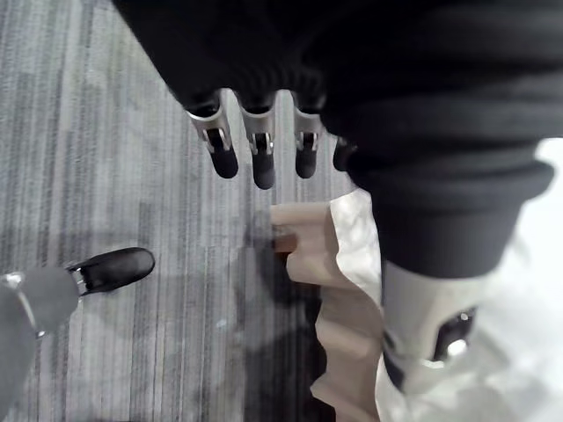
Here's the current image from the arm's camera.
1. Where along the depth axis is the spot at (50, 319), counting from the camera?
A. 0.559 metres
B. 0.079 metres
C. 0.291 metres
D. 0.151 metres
C
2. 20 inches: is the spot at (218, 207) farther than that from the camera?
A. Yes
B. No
A
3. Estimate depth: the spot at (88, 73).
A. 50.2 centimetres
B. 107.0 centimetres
A
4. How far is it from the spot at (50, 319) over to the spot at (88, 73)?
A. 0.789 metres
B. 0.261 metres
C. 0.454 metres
C
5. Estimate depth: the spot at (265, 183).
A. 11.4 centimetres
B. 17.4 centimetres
B
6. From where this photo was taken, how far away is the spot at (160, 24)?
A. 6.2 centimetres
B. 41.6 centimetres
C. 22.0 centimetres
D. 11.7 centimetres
A
